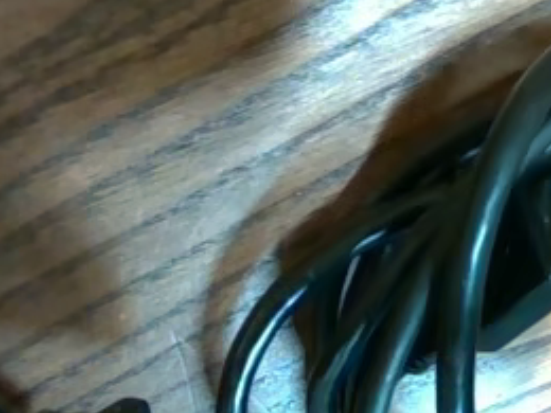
Work out how far the surface at x=304, y=246 is from the camera's viewpoint.
A: 20.0 centimeters
B: 11.1 centimeters
B: 11.1 centimeters
Tell me the distance from the camera to the surface at x=28, y=327.
A: 18.7 centimeters
B: 11.2 centimeters
C: 31.3 centimeters
D: 6.7 centimeters
B: 11.2 centimeters
Please report the distance between the lens and the surface at x=450, y=134.
A: 3.5 centimeters
B: 5.0 centimeters
C: 7.2 centimeters
D: 10.4 centimeters
D: 10.4 centimeters
How far is the surface at x=41, y=286 from me, looking through this camera?
A: 10.9 centimeters
B: 16.7 centimeters
C: 7.2 centimeters
A: 10.9 centimeters
From the camera, how far is the surface at x=357, y=210?
A: 5.8 centimeters
B: 10.9 centimeters
C: 1.7 centimeters
D: 3.1 centimeters
B: 10.9 centimeters
What's the range from the camera to the surface at x=185, y=405?
A: 22.3 centimeters
B: 12.1 centimeters
B: 12.1 centimeters
depth of the surface at x=325, y=159
A: 6.9 centimeters
B: 10.5 centimeters
C: 4.5 centimeters
D: 16.0 centimeters
B: 10.5 centimeters
Please determine how far apart the surface at x=357, y=210 and the surface at x=28, y=327 are.
A: 1.3 centimeters
B: 5.1 centimeters
C: 2.6 centimeters
D: 0.7 centimeters
B: 5.1 centimeters
